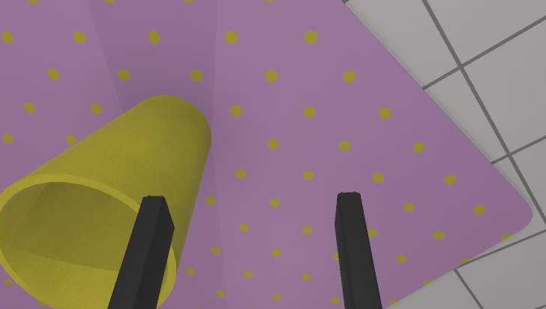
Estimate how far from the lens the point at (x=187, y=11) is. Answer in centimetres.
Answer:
19.8 cm
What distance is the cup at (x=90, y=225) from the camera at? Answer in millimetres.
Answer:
189 mm
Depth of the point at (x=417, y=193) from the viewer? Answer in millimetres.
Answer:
234 mm
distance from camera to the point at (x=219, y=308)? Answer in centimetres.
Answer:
29.5 cm
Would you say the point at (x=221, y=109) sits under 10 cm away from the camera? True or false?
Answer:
False
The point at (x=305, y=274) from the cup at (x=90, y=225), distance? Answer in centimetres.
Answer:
14.1 cm
